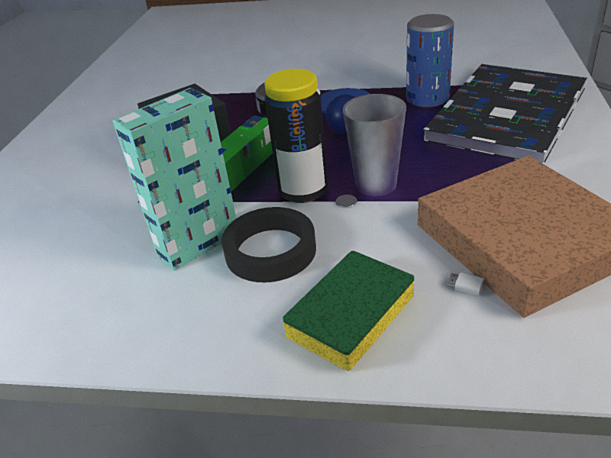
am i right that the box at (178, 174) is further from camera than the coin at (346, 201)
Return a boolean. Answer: false
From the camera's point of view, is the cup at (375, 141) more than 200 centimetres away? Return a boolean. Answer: false
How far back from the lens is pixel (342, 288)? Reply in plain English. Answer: Pixel (342, 288) sits about 55.1 centimetres away.
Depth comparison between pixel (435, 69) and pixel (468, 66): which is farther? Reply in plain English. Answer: Pixel (468, 66) is further away.
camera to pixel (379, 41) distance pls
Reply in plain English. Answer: 111.6 centimetres, roughly.
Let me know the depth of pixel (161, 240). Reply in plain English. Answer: It's 61.9 centimetres away.
